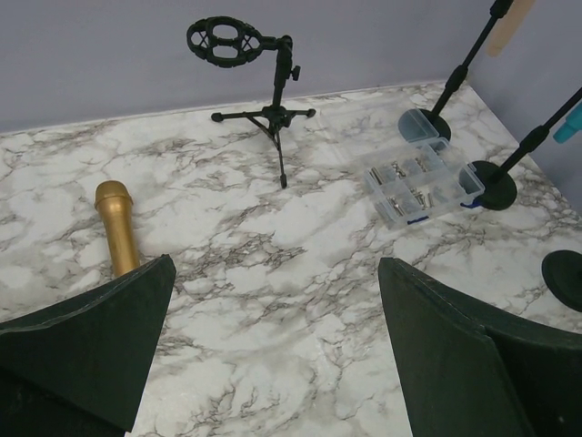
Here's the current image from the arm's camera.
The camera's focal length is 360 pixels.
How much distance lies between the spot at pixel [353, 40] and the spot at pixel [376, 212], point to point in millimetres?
329 millimeters.

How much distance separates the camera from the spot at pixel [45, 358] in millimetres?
71 millimeters.

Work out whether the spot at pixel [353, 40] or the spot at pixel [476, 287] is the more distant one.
The spot at pixel [353, 40].

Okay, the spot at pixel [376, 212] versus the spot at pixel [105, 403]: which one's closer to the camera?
The spot at pixel [105, 403].

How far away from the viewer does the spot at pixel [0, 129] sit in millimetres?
563 millimeters.

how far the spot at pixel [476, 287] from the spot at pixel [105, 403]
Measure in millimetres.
579 millimeters.

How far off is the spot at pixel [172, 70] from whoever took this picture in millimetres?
587 millimeters.

